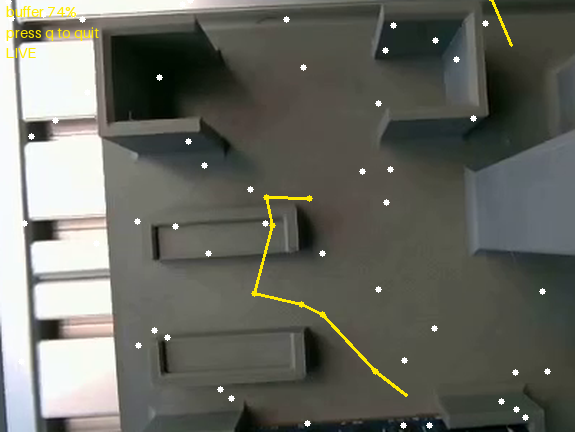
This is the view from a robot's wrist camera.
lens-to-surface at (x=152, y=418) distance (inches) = 8.6
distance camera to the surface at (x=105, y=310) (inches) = 9.2
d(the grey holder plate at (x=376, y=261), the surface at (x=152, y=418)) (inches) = 4.1
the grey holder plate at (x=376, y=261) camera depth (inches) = 8.6
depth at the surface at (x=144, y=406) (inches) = 8.8
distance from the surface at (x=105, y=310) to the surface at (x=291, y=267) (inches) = 3.0
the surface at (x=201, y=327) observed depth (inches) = 8.8
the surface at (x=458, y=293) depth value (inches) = 8.5
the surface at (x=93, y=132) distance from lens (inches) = 9.4
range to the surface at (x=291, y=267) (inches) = 8.7
